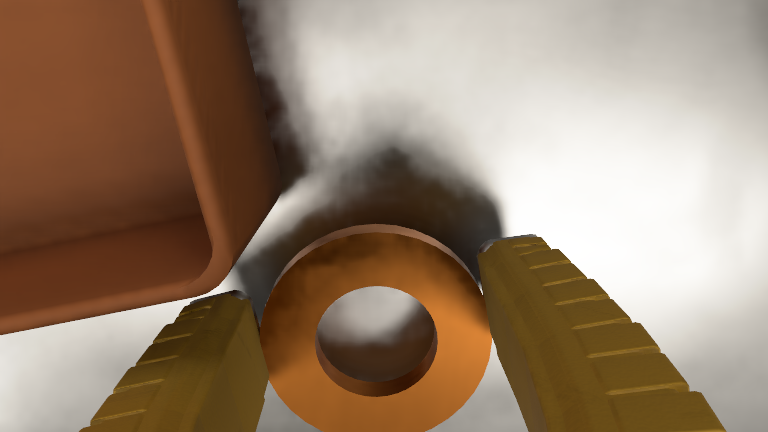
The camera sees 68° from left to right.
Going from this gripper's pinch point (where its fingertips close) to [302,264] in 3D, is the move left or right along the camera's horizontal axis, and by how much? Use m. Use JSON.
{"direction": "left", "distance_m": 0.019}

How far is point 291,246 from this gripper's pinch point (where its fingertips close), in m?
0.036

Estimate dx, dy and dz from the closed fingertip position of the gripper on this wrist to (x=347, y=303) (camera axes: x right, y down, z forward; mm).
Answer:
(-8, 0, 21)

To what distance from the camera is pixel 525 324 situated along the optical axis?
116mm

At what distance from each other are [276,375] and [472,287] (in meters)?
0.063

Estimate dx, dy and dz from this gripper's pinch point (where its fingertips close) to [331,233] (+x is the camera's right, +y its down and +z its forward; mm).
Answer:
(-11, -24, -2)

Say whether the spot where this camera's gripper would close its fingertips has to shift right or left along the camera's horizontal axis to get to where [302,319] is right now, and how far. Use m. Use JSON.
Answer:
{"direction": "left", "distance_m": 0.020}

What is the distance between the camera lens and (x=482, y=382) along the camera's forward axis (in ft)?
0.644

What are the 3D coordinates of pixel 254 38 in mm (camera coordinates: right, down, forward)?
(-38, -52, 165)

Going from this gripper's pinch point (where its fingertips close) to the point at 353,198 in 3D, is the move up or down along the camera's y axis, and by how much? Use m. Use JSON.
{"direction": "up", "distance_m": 0.034}

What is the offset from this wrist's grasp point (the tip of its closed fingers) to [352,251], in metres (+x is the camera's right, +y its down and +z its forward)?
(-0.005, -0.019, -0.008)

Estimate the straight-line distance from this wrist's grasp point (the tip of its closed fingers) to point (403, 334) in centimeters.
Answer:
2.9

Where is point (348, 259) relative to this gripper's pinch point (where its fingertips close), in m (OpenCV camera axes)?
(-0.006, -0.017, -0.008)

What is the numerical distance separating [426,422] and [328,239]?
65mm

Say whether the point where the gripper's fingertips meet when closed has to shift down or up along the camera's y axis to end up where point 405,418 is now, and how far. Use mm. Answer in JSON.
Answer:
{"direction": "down", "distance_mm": 33}

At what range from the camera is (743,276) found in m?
0.189

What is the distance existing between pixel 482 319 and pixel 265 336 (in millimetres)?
63

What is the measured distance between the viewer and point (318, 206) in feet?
0.586

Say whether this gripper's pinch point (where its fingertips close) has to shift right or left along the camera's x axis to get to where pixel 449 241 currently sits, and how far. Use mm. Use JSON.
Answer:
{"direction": "right", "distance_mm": 25}

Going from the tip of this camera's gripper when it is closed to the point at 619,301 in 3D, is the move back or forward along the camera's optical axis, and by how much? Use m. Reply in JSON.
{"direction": "forward", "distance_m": 0.024}
